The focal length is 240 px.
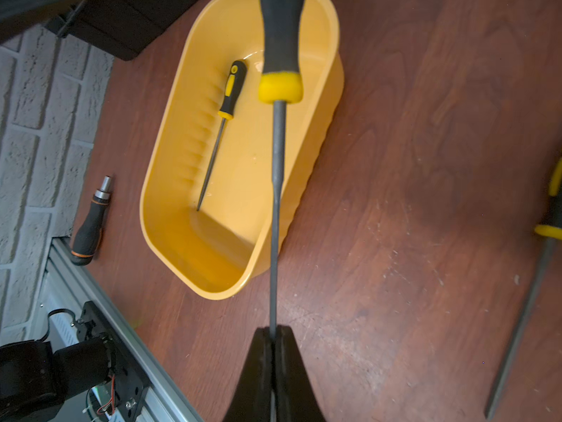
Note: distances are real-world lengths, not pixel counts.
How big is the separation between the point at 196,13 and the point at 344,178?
1.022ft

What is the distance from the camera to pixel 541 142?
15.5cm

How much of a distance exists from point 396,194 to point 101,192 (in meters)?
0.456

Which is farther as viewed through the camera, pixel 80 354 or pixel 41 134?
pixel 41 134

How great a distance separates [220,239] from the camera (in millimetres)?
276

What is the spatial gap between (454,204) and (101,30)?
47.8 centimetres

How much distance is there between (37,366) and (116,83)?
1.393ft

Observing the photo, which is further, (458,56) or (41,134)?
(41,134)

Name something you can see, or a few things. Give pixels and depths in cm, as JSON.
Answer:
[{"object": "black-and-orange driver handle", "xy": [91, 225], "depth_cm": 40.7}]

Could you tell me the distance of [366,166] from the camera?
20.6 centimetres

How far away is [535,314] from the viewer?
15.3cm

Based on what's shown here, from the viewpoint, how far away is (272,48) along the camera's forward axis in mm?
72

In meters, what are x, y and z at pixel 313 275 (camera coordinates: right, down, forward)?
(0.030, 0.056, 0.224)

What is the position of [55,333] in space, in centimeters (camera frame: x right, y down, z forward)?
(-45.1, 22.8, 46.9)

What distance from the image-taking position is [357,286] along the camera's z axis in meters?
0.205

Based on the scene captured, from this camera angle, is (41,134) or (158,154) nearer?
(158,154)

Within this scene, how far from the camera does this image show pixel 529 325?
0.506 feet

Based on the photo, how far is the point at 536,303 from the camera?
0.153 m
